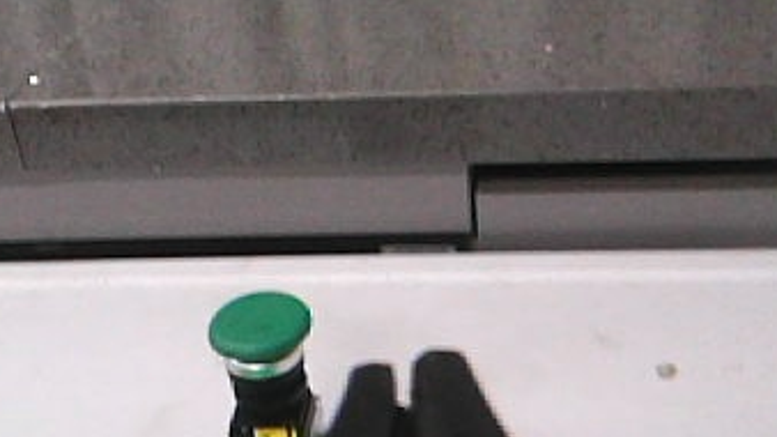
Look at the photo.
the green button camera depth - 413 mm
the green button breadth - 36 mm
